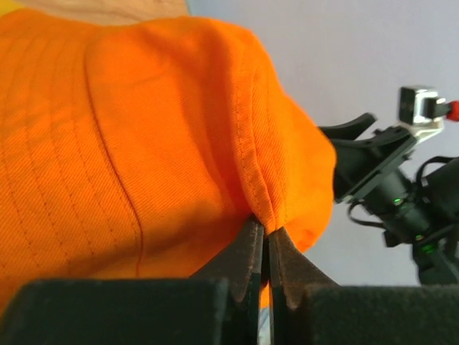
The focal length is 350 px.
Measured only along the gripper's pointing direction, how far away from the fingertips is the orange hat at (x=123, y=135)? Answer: The orange hat at (x=123, y=135): 23 mm.
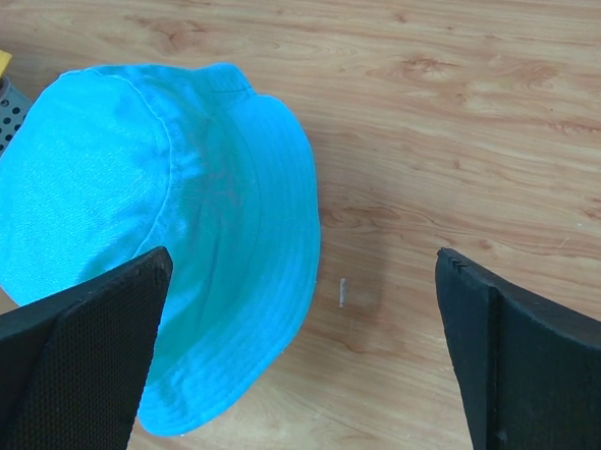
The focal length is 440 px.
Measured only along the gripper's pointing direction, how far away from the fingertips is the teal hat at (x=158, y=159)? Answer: The teal hat at (x=158, y=159): 74 mm.
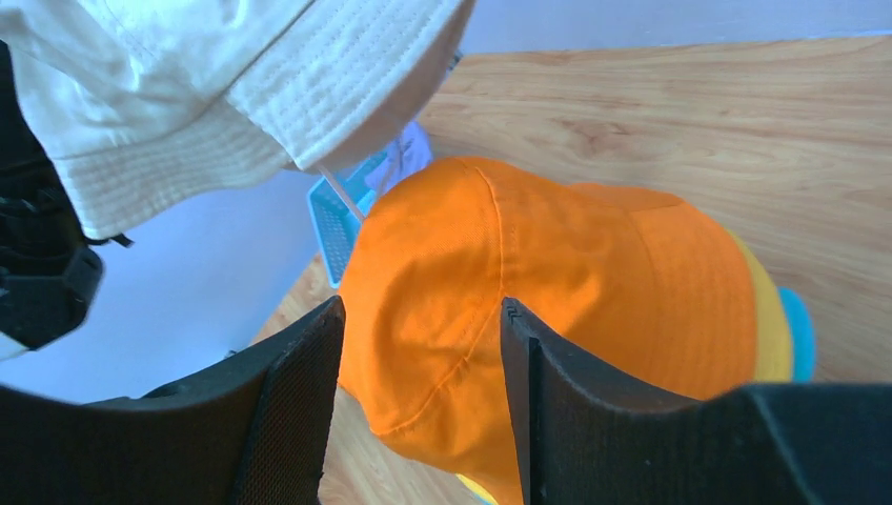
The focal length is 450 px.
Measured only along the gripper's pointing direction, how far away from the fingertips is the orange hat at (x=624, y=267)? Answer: The orange hat at (x=624, y=267): 42 mm.
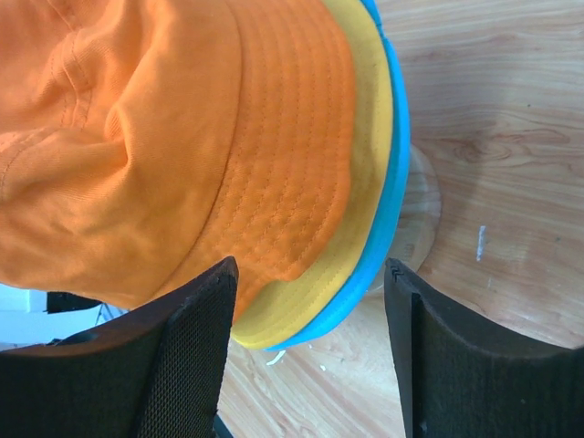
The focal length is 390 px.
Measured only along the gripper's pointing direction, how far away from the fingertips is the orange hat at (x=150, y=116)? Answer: The orange hat at (x=150, y=116): 44 mm.
